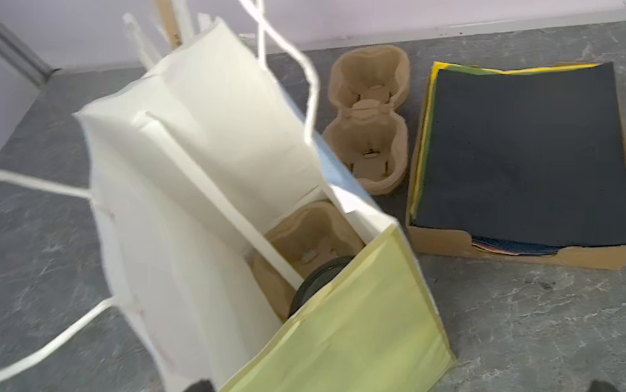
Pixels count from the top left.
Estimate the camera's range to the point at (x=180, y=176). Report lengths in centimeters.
37.5 cm
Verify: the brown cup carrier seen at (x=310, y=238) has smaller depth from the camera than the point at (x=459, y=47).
yes
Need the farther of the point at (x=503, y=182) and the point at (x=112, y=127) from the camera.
the point at (x=503, y=182)
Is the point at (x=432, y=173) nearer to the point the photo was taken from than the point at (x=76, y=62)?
yes
